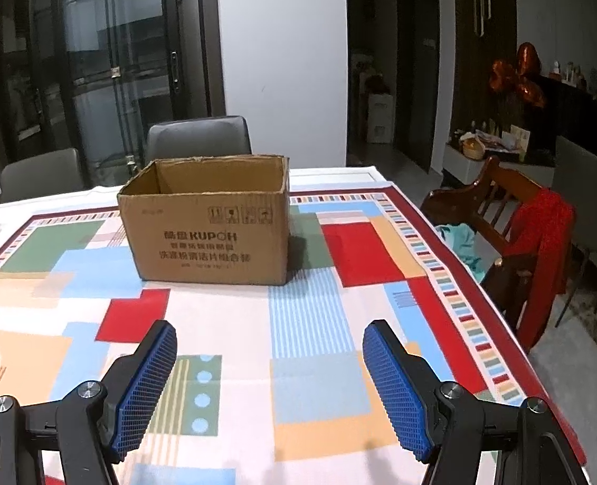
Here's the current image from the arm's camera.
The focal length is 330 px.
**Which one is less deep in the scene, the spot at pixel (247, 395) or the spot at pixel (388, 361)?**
The spot at pixel (388, 361).

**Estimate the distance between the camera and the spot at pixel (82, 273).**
Roughly 47.7 centimetres.

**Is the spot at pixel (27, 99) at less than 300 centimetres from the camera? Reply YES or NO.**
YES.

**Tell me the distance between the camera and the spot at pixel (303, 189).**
Roughly 76.1 centimetres.

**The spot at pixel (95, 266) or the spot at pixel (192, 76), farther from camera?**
The spot at pixel (192, 76).

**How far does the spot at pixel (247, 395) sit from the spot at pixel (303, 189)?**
Roughly 53.4 centimetres.

